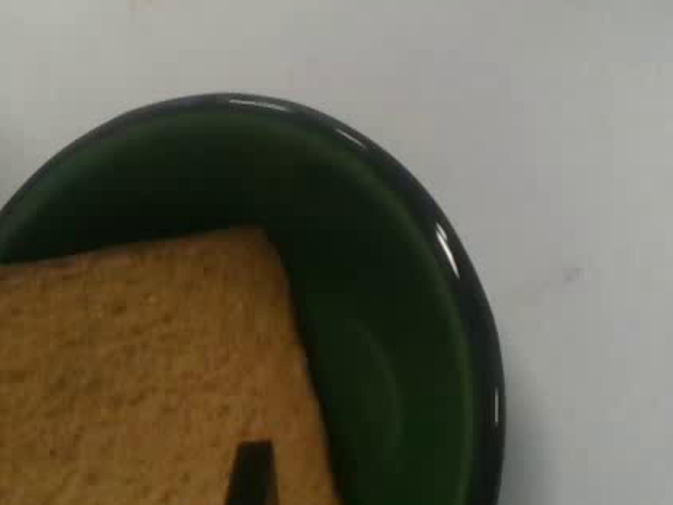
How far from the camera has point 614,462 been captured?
0.24 metres

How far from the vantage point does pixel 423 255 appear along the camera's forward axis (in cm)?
22.8

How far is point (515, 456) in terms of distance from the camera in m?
0.25

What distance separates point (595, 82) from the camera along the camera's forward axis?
0.26 metres

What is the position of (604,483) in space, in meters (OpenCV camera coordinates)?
(0.066, 0.057, 0.239)

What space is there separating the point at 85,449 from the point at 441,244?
9.9 cm

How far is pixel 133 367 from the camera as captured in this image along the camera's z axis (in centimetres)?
24.2

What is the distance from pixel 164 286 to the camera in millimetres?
250

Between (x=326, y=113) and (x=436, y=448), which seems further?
(x=326, y=113)

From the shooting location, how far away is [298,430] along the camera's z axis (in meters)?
0.24

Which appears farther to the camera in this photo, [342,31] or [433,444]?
[342,31]

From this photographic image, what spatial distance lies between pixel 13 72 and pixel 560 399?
0.21 meters

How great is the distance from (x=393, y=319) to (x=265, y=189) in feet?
0.16

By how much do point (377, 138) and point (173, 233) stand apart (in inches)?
2.53

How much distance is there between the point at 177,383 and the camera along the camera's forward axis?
242mm

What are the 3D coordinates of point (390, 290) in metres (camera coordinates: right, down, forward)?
(0.014, 0.010, 0.244)

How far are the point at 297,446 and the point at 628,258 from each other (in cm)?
9.5

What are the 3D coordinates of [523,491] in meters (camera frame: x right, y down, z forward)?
(0.047, 0.061, 0.246)

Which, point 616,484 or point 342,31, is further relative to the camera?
point 342,31

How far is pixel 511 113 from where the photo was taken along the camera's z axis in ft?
0.87
